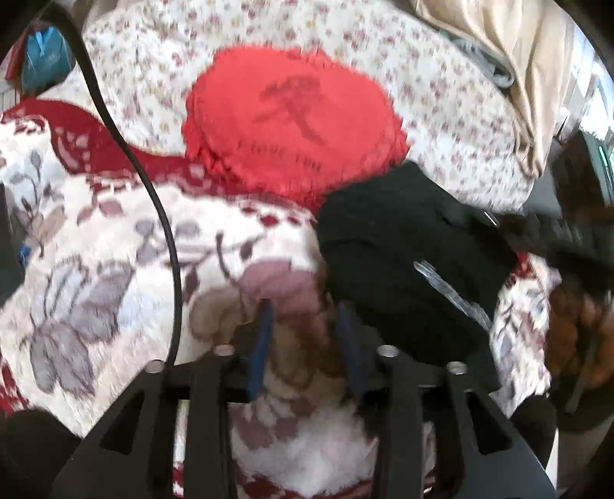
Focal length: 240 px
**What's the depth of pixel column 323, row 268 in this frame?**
25.9 cm

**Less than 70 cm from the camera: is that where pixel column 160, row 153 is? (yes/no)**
yes

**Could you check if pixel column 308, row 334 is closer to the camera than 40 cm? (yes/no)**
yes

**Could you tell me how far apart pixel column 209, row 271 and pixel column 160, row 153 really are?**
31.3 cm

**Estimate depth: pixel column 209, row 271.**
20.8 cm

